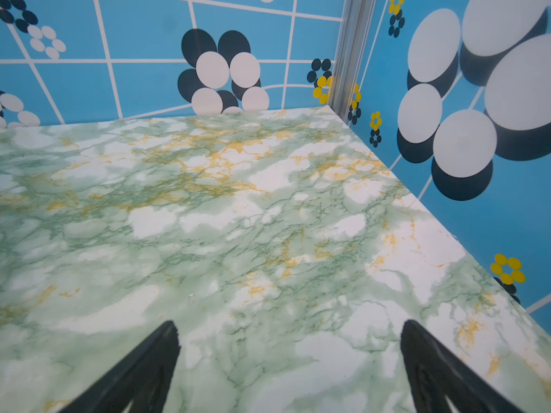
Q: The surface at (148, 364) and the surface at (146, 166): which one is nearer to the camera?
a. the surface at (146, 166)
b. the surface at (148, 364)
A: b
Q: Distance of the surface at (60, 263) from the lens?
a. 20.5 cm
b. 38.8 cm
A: a
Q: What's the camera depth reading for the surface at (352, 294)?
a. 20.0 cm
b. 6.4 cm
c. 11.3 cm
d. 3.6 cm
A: a
